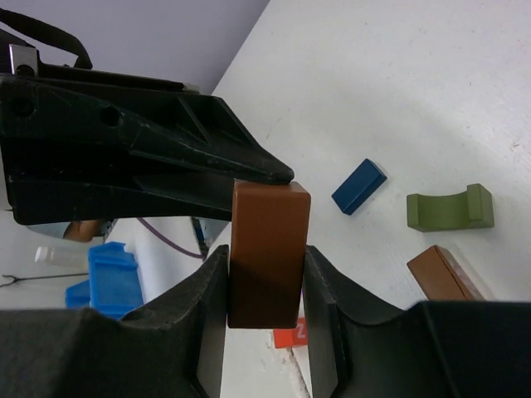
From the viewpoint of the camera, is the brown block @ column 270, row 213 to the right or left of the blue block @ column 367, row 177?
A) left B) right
A) left
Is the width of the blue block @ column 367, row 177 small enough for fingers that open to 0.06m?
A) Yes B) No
A) Yes
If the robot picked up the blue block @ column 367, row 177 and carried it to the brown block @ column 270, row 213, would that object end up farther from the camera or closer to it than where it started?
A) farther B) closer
B) closer
